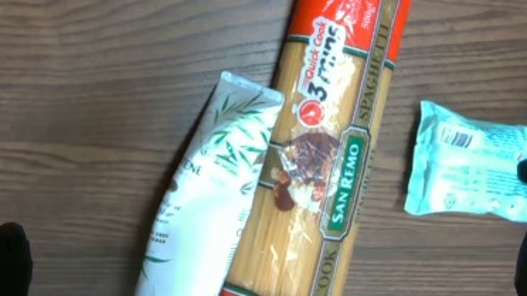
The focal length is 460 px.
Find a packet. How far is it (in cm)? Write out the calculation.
Location: (471, 152)
Edge pixels: (481, 213), (495, 124)
Size in the image = √((495 − 481)² + (213 − 124)²) = 90 px
Physical size ≈ 7.0 cm
Depth = focal length × physical size / size in the image = 460 × 7.0 / 90 = 35.8 cm
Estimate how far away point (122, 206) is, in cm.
32.5
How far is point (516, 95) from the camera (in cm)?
38.0
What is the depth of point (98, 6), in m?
0.329
